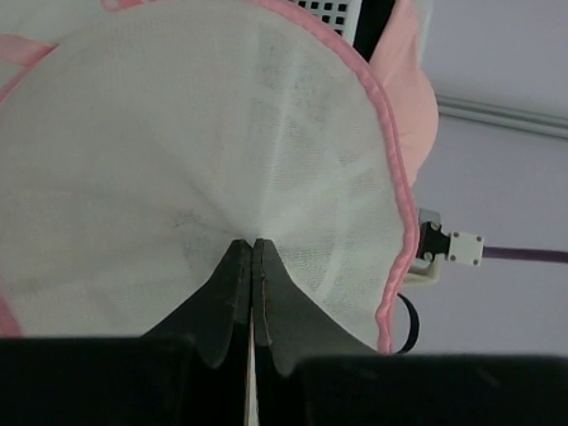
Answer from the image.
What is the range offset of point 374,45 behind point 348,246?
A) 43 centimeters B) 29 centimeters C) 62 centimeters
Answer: B) 29 centimeters
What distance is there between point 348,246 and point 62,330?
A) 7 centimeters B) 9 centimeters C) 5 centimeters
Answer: B) 9 centimeters
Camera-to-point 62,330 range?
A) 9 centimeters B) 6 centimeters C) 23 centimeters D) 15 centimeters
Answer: D) 15 centimeters
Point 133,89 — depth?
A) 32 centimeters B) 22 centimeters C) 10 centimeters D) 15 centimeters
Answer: D) 15 centimeters
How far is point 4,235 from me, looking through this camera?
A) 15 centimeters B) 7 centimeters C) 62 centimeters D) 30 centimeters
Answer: A) 15 centimeters
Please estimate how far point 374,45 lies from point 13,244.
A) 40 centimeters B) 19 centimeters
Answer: A) 40 centimeters
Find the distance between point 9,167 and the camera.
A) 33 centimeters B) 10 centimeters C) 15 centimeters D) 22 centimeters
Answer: C) 15 centimeters
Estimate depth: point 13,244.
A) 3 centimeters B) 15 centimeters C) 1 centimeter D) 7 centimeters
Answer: B) 15 centimeters
